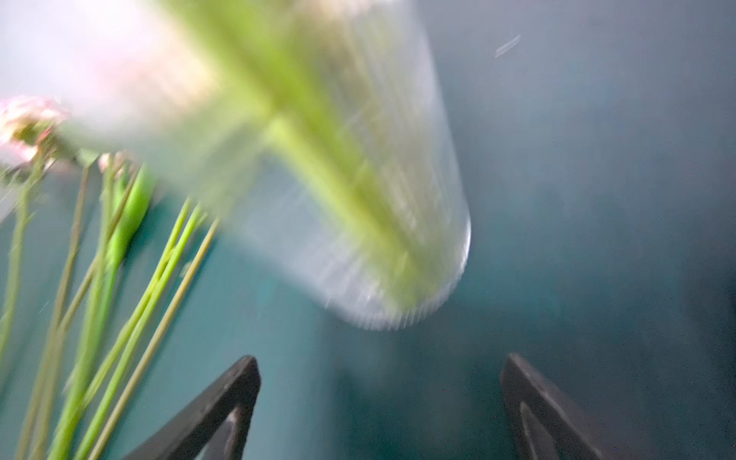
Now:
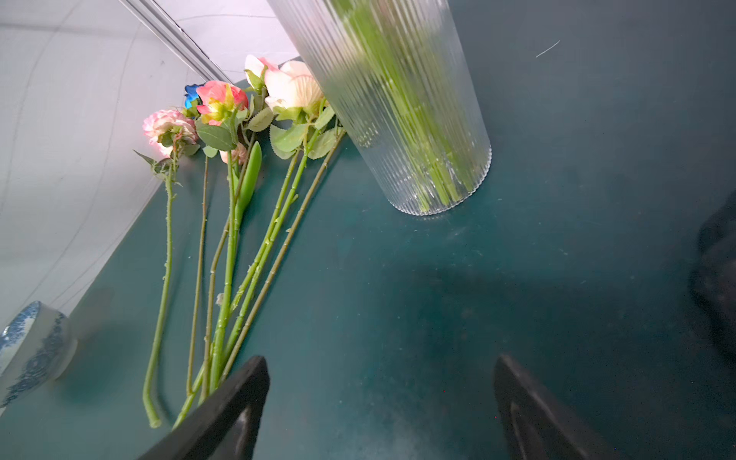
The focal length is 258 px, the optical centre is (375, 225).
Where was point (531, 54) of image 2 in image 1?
[487, 54]
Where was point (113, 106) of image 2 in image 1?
out of view
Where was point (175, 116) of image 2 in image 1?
[42, 105]
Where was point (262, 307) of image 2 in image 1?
[139, 387]
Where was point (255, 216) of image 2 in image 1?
[146, 245]
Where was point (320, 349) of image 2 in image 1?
hidden
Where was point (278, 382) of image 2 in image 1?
out of view
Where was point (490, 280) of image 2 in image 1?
[459, 343]
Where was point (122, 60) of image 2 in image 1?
out of view
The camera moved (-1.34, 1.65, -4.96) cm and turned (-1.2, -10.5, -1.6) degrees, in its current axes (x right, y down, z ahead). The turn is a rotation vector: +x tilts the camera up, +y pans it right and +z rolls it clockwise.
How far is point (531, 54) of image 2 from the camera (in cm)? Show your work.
In image 1: (487, 54)
Lens distortion: small, but non-square pixels can throw off triangulation
Estimated depth ≈ 22.5 cm
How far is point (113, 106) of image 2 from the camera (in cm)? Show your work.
In image 1: out of view, so can't triangulate
Estimated depth ≈ 48.0 cm
